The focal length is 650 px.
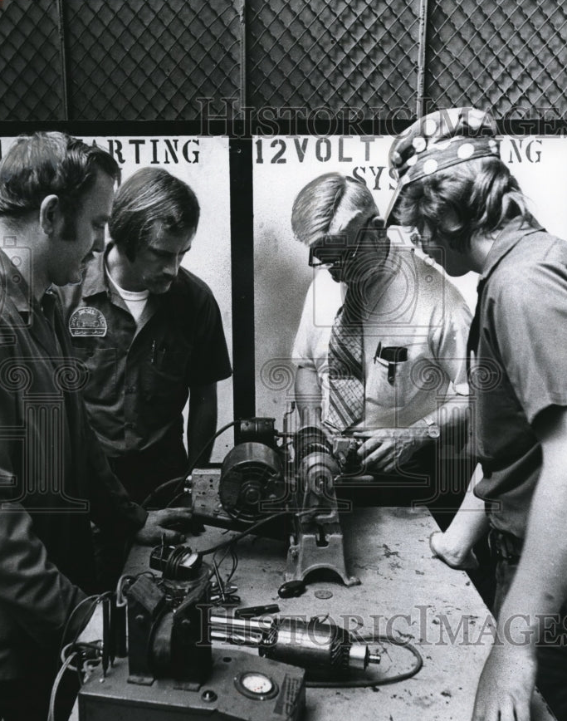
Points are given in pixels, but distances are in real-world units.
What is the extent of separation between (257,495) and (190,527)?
31 cm

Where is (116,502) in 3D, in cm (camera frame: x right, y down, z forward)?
(-49, 42, 191)

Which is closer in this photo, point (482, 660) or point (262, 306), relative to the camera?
point (482, 660)

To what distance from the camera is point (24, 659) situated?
5.56ft

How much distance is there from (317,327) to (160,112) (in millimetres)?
745

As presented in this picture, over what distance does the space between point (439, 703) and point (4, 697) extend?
1.13 m

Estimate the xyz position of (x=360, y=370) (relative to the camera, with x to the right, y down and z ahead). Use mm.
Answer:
(227, 28, 1911)

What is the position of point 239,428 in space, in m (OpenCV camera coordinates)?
(-0.13, 0.20, 1.96)

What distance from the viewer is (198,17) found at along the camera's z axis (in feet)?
5.92

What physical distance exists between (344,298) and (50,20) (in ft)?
3.61

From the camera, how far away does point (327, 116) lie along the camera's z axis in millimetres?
1824

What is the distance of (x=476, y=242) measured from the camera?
1801mm

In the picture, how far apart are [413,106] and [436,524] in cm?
122

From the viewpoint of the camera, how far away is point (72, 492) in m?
1.81

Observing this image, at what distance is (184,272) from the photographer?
191cm

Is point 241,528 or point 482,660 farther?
point 241,528

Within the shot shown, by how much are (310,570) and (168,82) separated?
141 cm

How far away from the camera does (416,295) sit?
1865 millimetres

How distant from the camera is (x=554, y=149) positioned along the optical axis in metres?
1.80

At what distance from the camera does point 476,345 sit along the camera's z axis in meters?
1.81
